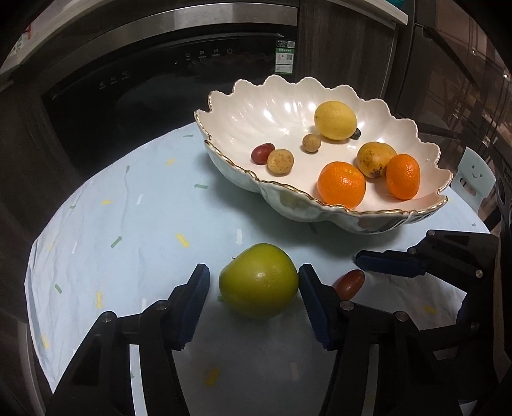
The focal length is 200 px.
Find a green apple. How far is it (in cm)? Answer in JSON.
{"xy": [258, 283], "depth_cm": 9.8}
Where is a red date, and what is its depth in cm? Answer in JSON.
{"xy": [260, 153], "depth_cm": 19.5}
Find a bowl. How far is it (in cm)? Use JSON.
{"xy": [274, 111], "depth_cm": 25.6}
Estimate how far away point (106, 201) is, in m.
0.184
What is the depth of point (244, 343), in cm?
11.2
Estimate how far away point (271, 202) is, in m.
0.126
